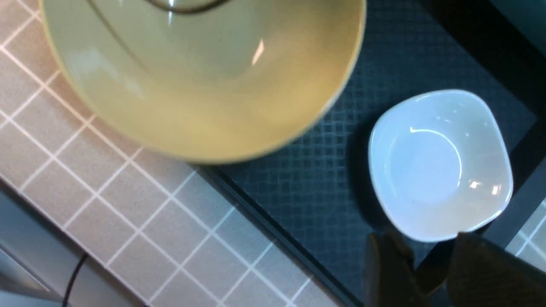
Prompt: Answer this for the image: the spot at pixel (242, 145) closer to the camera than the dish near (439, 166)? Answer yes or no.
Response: yes

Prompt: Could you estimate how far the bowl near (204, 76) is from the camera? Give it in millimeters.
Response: The camera is 340 mm from the bowl near (204, 76).

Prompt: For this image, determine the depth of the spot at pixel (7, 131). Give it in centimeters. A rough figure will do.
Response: It's roughly 33 cm from the lens.

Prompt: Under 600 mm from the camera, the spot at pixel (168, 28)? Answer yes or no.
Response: yes

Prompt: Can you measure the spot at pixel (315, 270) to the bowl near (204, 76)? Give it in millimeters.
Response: Best guess: 199 mm.

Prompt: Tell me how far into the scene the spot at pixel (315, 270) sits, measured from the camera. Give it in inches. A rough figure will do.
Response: Somewhere near 14 in.

